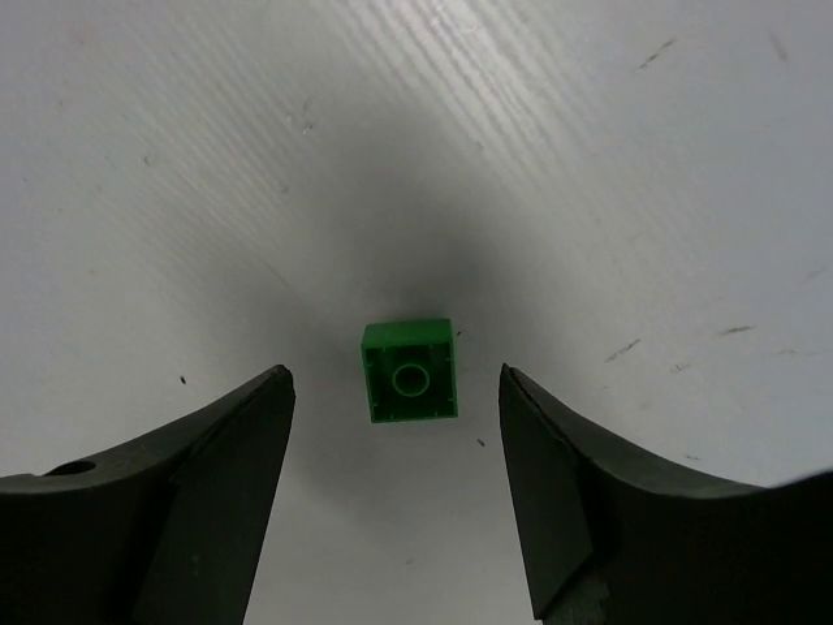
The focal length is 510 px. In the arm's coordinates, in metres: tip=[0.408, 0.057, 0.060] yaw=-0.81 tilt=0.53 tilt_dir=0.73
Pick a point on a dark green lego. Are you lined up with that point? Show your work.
Dark green lego: pixel (406, 354)
Spot straight below the gripper: (397, 338)
Error right in the picture: about 0.003 m
Error up in the picture: about -0.007 m
Picture right, in the arm's axes = (cos(yaw), sin(yaw)) = (cos(-0.81), sin(-0.81)) = (0.689, -0.724)
Picture up, in the arm's axes = (-sin(yaw), cos(yaw)) = (0.724, 0.689)
Move = error right * picture right + error up * picture up = 0.003 * (0.689, -0.724) + (-0.007) * (0.724, 0.689) = (-0.003, -0.007) m
New position = tip + move = (0.408, 0.057) + (-0.003, -0.007) = (0.405, 0.050) m
Distance to move = sqrt((-0.003)^2 + (-0.007)^2) = 0.008 m
Lined up (within 0.02 m)? 0.008 < 0.02, so yes
